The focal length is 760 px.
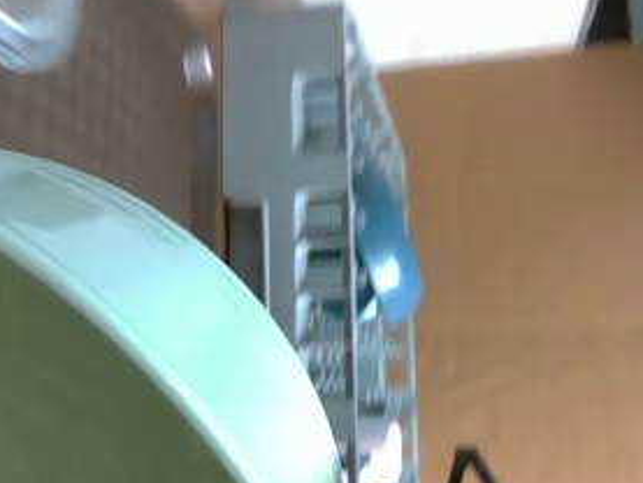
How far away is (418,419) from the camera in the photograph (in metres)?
1.088

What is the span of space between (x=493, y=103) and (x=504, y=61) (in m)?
0.067

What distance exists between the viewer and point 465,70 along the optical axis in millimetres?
1147

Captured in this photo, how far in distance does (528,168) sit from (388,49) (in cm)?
26.8

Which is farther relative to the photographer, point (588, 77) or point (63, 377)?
point (588, 77)

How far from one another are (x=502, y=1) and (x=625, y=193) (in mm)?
333

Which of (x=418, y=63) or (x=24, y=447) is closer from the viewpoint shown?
(x=24, y=447)

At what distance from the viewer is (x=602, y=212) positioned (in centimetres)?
107.7

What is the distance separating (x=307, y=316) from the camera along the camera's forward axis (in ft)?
1.868

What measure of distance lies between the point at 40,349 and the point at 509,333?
102.4cm

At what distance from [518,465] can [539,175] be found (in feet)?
1.372

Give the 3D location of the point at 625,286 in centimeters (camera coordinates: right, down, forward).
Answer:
(43.0, 6.4, 105.6)

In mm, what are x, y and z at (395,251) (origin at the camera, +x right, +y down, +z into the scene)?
(71, 10, 721)

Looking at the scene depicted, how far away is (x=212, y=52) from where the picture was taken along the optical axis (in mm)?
596

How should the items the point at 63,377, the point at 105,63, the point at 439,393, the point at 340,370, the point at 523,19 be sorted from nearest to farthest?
the point at 63,377
the point at 105,63
the point at 340,370
the point at 523,19
the point at 439,393

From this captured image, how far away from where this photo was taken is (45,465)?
0.119 meters

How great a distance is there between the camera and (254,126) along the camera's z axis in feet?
1.983

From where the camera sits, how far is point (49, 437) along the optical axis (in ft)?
0.384

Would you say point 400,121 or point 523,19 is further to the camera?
point 400,121

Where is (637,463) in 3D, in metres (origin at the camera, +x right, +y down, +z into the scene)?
(0.435, 0.306, 1.021)

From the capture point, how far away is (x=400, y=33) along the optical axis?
105.8 cm

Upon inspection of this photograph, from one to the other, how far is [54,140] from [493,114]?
0.872 m

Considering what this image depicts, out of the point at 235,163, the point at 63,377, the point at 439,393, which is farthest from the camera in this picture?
the point at 439,393
